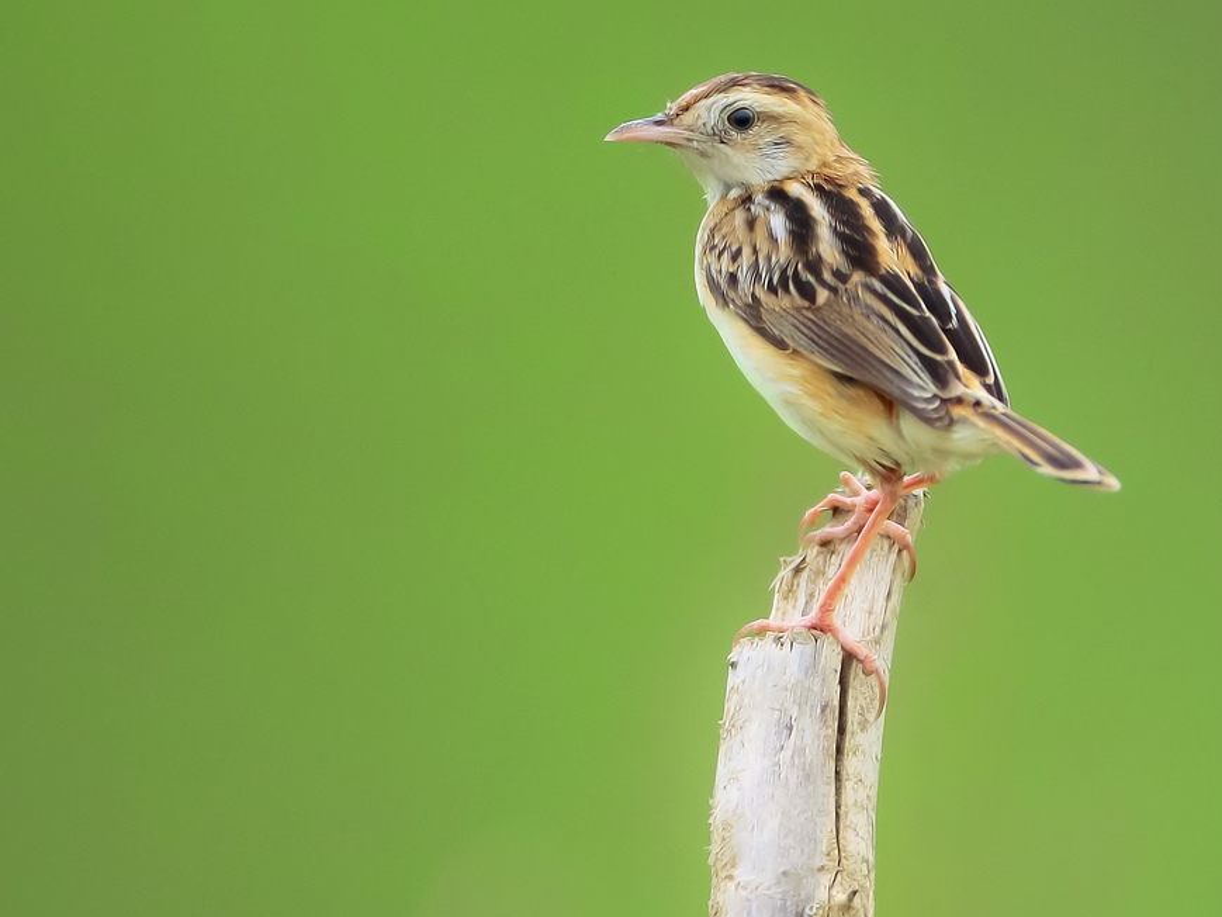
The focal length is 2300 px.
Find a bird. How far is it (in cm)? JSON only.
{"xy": [838, 318], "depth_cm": 42.0}
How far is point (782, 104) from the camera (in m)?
0.467
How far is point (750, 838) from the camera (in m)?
0.323
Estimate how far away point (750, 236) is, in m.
0.447
